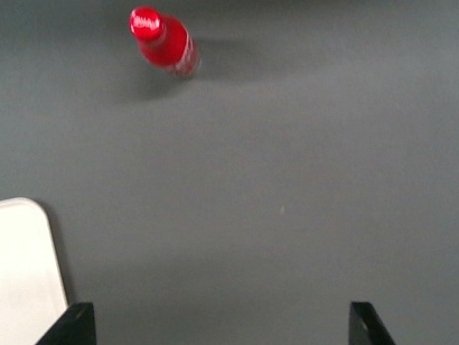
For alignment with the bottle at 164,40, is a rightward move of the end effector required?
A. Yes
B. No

B

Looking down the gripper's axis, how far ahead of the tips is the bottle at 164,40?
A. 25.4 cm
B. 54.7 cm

A

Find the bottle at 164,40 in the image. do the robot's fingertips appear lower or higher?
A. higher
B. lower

B

